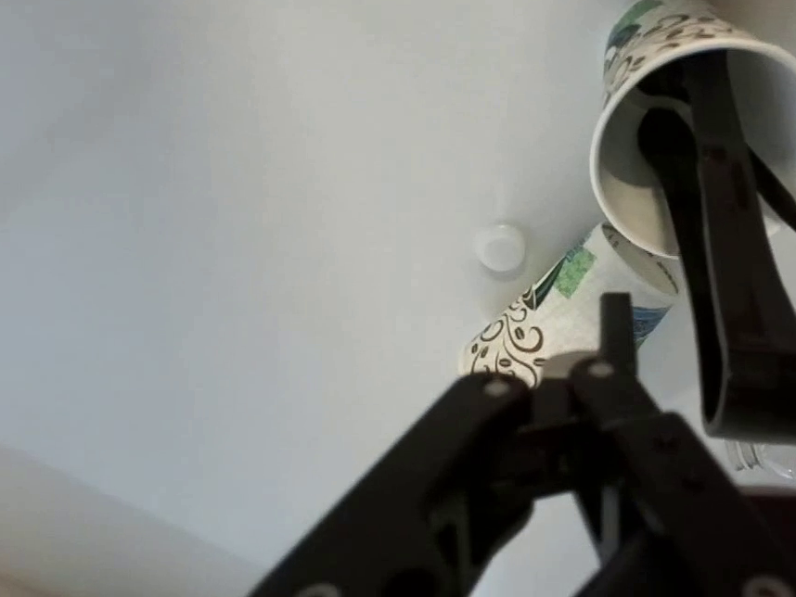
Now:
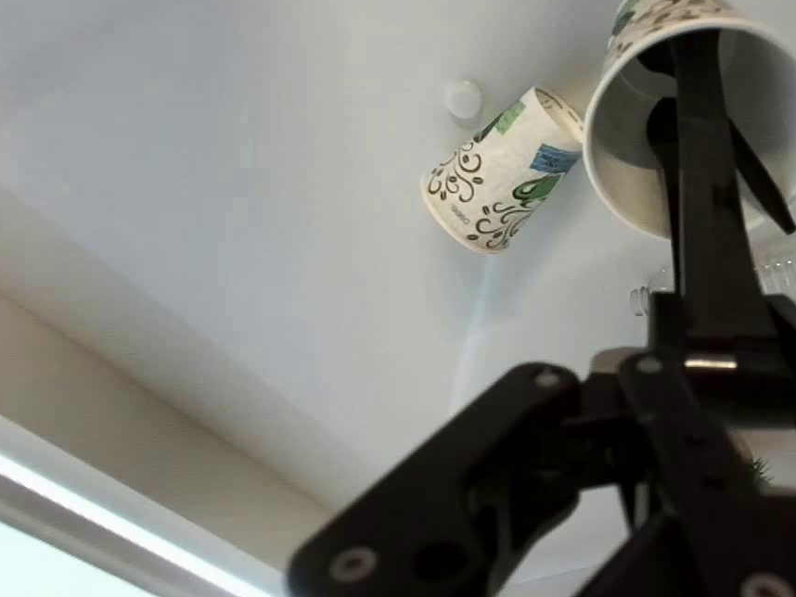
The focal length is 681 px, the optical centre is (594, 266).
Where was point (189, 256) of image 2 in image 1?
[156, 470]
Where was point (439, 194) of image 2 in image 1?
hidden
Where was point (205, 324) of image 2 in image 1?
[185, 542]
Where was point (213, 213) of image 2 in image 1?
[182, 418]
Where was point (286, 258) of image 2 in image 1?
[281, 456]
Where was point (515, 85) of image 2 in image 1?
[570, 228]
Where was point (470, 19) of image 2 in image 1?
[505, 150]
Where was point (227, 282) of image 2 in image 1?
[209, 492]
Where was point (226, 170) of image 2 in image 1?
[194, 367]
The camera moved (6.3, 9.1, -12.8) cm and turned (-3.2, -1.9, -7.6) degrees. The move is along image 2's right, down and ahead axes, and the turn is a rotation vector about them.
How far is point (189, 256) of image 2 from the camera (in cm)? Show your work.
Same point in image 1: (156, 470)
Lens distortion: small
Without the rotation = (156, 470) rotated by (3.2, 1.9, 7.6) degrees = (173, 370)
Parallax in y = 370 - 256 = 114 px
Pixels from centre = 370 - 266 = 104 px
Depth = (focal length * move down - pixels from centre * move ahead) / parallax = (681 * 9.1 - 104 * (-12.8)) / 114 = (6197.1 - (-1331.2)) / 114 = 7528.3 / 114 = 66.0 cm
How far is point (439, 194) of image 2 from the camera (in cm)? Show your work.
Same point in image 1: hidden, so can't triangulate
Estimated depth ~ 51.0 cm
